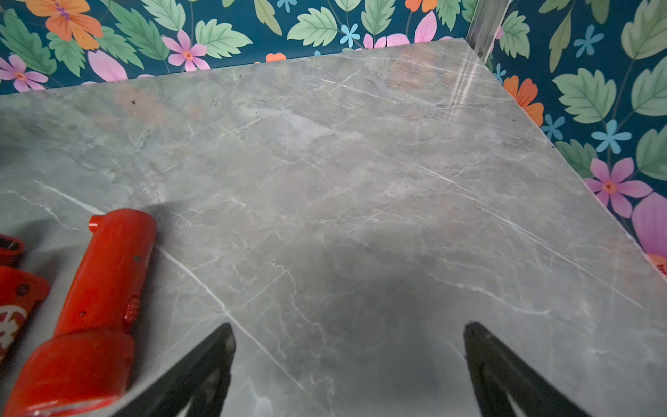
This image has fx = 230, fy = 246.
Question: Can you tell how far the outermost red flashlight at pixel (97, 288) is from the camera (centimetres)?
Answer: 15.3 cm

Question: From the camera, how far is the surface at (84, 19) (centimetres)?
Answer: 31.3 cm

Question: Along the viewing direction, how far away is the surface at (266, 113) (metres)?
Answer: 0.296 m

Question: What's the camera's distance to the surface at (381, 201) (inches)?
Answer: 8.6 in

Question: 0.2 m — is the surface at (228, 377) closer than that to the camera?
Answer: yes

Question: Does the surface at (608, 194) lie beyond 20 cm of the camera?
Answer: yes

